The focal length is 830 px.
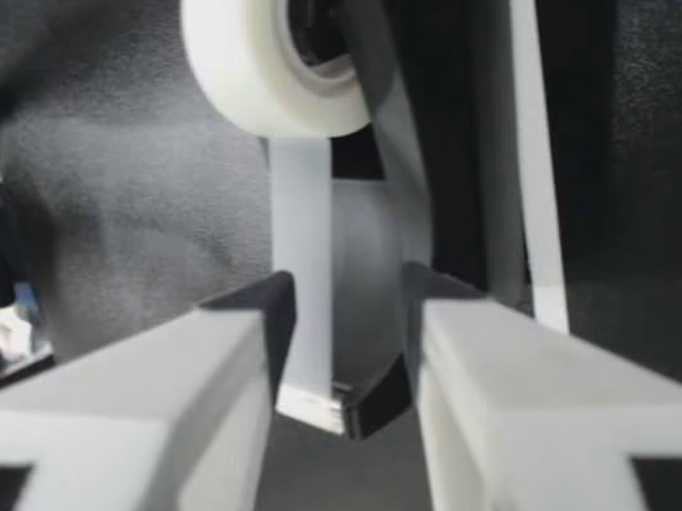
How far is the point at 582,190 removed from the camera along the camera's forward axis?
194 mm

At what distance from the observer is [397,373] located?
0.611 feet

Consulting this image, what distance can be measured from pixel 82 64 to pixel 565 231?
206mm

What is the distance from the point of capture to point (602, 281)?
19.9cm

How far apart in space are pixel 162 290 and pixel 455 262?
0.612 feet

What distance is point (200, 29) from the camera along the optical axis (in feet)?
0.544

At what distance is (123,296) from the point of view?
37.1 cm

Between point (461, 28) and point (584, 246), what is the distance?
60 mm

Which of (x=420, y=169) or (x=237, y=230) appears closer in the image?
(x=420, y=169)

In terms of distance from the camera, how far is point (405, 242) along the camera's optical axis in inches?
7.36

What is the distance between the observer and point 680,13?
0.538 ft

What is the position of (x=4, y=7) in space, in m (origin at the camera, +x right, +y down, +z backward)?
(-0.141, -0.104, -0.349)

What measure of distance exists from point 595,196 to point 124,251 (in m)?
0.222

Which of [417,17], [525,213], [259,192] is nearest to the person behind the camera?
[417,17]

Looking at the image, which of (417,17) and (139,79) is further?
(139,79)

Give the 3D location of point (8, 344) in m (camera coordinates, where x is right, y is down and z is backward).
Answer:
(-0.933, 0.249, -2.300)

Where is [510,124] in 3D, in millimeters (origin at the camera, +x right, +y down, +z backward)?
(39, -30, -194)

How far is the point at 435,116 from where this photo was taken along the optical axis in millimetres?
175

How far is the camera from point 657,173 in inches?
7.04

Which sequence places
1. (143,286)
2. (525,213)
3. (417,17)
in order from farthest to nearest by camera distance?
(143,286) > (525,213) > (417,17)

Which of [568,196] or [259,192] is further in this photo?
[259,192]

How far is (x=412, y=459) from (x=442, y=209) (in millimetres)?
121

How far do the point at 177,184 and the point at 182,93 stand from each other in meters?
0.038
